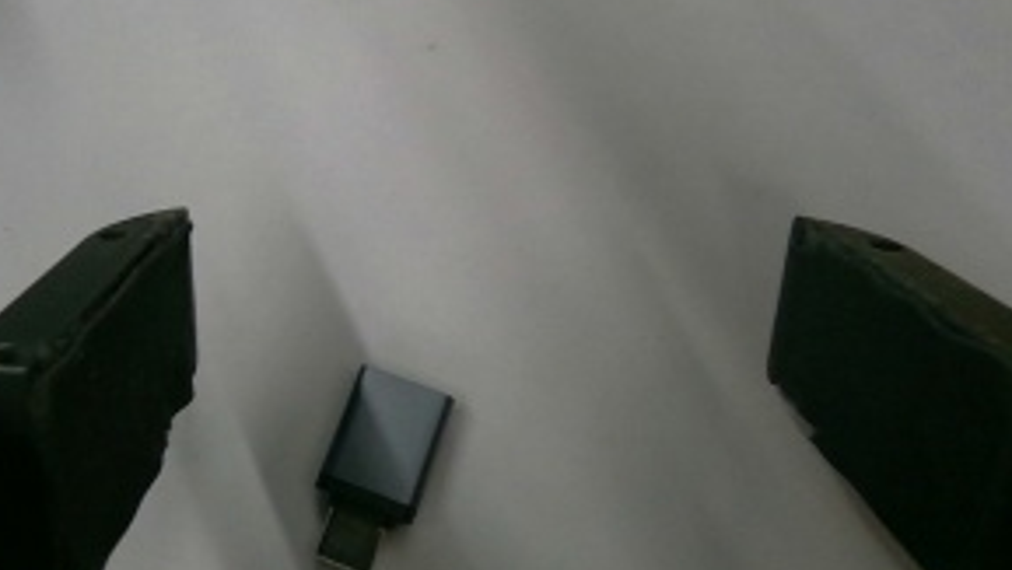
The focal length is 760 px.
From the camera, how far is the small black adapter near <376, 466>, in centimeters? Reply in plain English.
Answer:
The small black adapter near <376, 466> is at a depth of 10.6 centimeters.
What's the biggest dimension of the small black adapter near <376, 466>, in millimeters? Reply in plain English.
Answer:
At its longest, the small black adapter near <376, 466> measures roughly 26 millimeters.
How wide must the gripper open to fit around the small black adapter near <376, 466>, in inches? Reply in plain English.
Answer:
For the small black adapter near <376, 466>, the width is 0.5 inches.
